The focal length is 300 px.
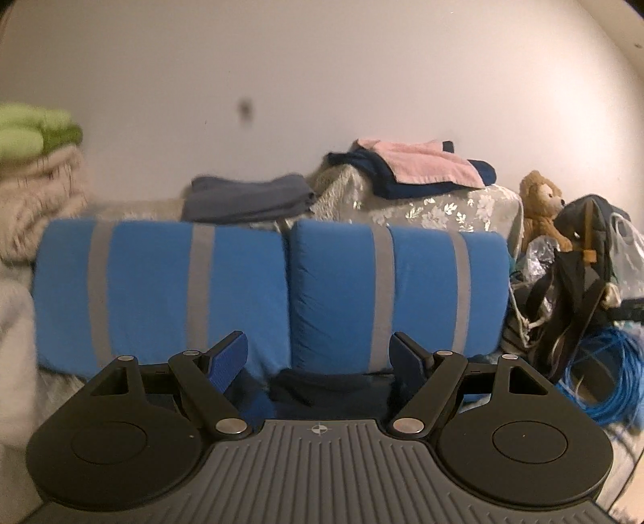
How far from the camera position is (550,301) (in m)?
0.646

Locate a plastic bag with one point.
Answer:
[628,258]

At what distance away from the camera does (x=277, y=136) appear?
785 millimetres

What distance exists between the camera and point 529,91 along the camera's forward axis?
2.848ft

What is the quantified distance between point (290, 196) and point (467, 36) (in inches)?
37.33

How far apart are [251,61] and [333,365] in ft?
2.776

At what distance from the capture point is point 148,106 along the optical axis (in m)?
0.667

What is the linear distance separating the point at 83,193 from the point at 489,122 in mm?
1409

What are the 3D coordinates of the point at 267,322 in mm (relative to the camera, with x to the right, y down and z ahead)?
(-104, 107, 568)

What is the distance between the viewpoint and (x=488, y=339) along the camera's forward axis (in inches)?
27.40

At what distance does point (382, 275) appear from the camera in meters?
0.613

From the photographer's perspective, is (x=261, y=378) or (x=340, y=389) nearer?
(x=340, y=389)

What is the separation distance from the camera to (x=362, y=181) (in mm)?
690

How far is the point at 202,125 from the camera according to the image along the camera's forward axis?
73.0 cm

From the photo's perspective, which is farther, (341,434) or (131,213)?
(131,213)

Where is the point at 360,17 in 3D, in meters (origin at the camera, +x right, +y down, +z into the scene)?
(0.127, -0.804, 0.686)

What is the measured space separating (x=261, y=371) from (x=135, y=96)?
2.779 ft
